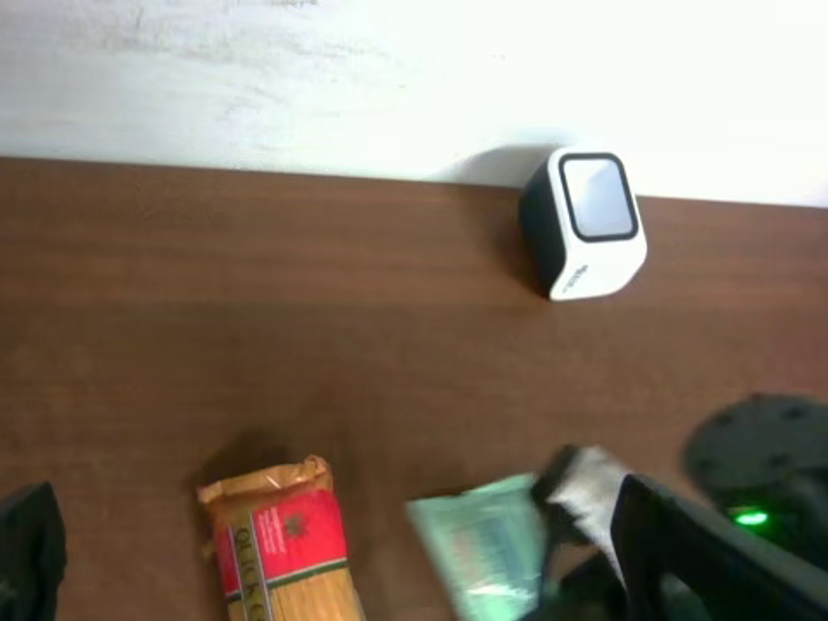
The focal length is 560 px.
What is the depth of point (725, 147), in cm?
58.9
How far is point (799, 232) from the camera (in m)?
0.670
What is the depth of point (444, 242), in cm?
54.7
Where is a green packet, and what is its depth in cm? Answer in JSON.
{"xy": [480, 526], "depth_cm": 39.3}
